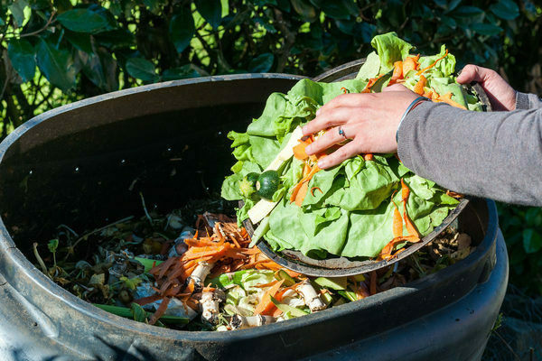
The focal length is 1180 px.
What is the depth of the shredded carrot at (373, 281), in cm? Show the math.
Edges: (373, 271), (373, 294)
True span ≈ 3.4 cm
Span in the image = 294 − 271 = 23 px
Depth = focal length × true span ÷ span in the image = 1180 × 3.4 ÷ 23 = 174.4 cm
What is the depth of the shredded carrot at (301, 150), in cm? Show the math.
Edges: (302, 139), (302, 160)
True span ≈ 2.8 cm
Span in the image = 160 − 139 = 21 px
Depth = focal length × true span ÷ span in the image = 1180 × 2.8 ÷ 21 = 157.3 cm
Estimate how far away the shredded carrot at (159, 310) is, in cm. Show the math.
Edges: (168, 297), (151, 324)
True span ≈ 4.5 cm
Span in the image = √((168 − 151)² + (324 − 297)²) = 32 px
Depth = focal length × true span ÷ span in the image = 1180 × 4.5 ÷ 32 = 165.9 cm
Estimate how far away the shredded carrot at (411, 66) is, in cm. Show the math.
Edges: (407, 56), (407, 74)
True span ≈ 2.6 cm
Span in the image = 74 − 56 = 18 px
Depth = focal length × true span ÷ span in the image = 1180 × 2.6 ÷ 18 = 170.4 cm
